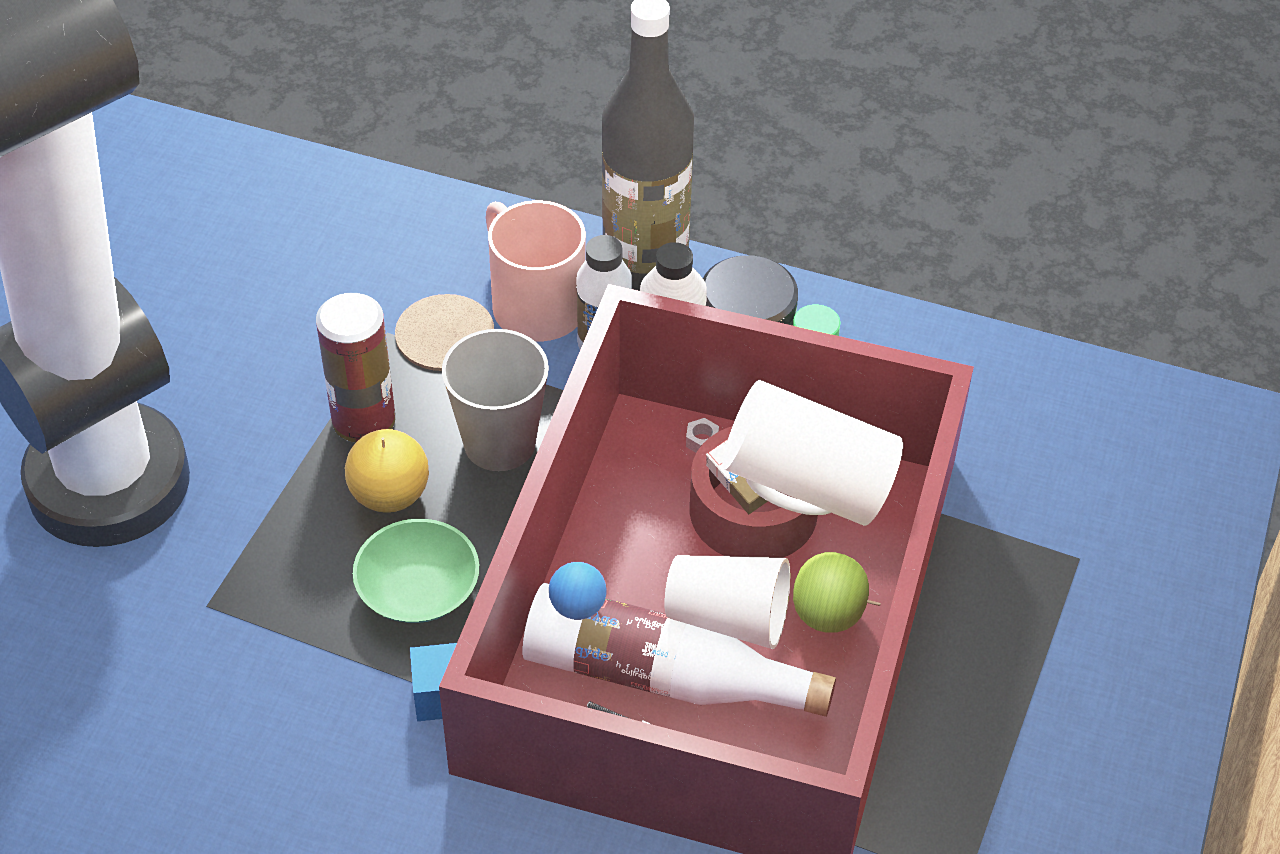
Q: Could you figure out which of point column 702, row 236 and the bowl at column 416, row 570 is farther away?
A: Point column 702, row 236
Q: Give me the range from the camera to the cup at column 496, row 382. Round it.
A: ~175 cm
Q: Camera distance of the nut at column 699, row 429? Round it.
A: ~177 cm
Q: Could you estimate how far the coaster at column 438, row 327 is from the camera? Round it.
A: ~184 cm
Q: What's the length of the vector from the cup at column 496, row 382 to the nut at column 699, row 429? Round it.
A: ~17 cm
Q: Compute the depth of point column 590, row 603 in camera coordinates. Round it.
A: ~155 cm
